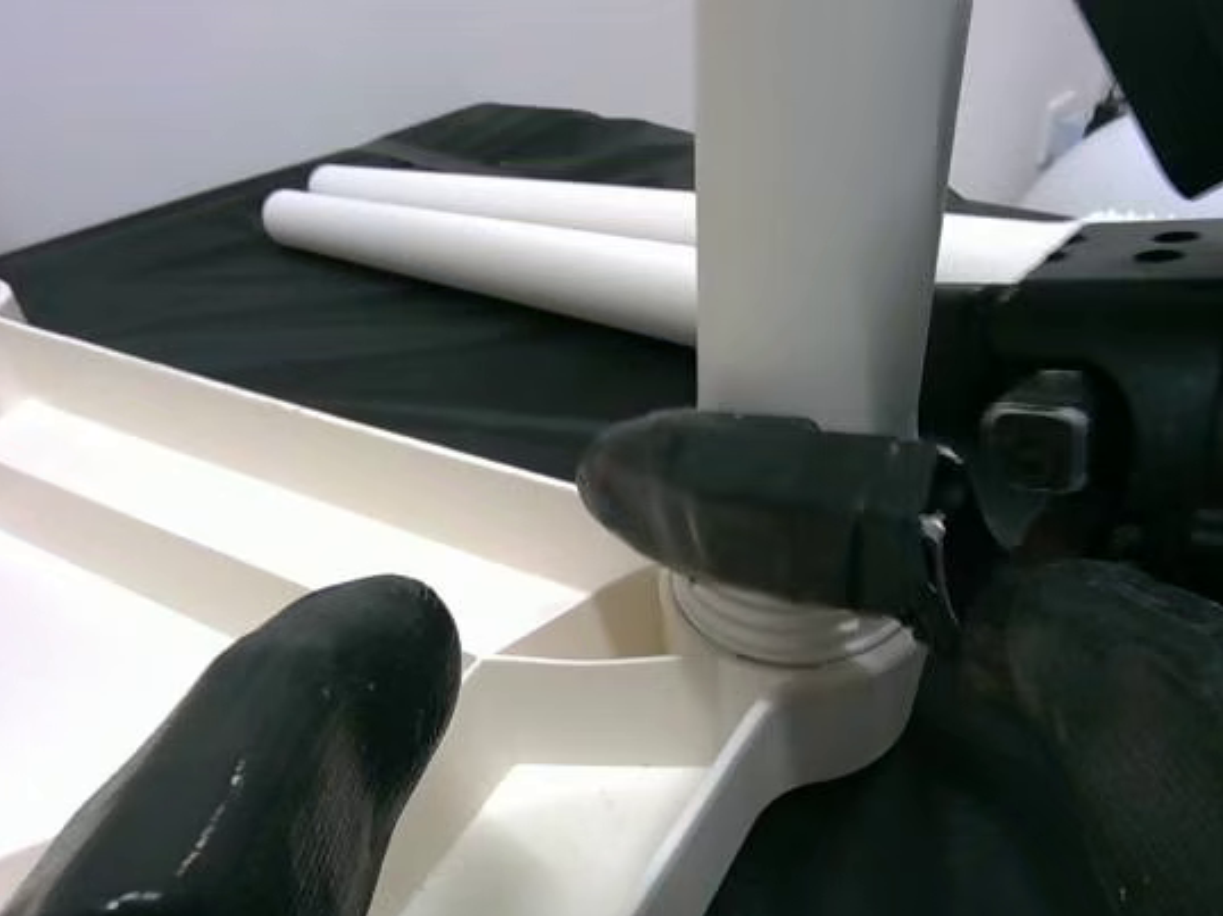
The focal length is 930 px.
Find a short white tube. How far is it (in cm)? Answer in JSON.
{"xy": [824, 101], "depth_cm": 11.8}
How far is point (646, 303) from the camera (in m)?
0.312
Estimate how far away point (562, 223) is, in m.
0.359
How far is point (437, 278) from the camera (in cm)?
36.5
